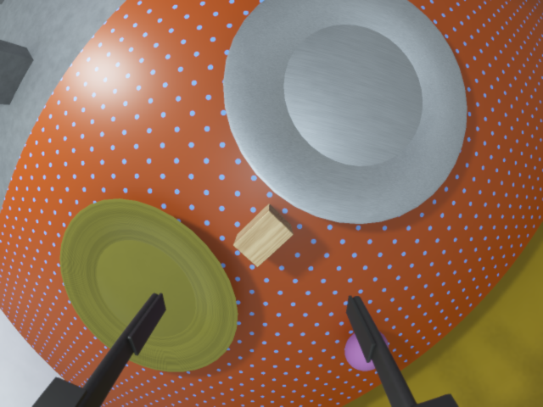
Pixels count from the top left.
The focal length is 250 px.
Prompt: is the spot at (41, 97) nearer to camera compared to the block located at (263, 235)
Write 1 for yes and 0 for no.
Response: 0

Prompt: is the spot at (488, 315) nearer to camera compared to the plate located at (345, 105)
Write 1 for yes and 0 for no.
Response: 0

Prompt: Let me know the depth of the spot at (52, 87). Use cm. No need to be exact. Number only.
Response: 86

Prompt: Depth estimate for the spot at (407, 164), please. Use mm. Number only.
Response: 242

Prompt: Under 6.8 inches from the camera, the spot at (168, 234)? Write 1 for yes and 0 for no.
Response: 0

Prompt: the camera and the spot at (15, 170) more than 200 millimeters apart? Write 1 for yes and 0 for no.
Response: 1

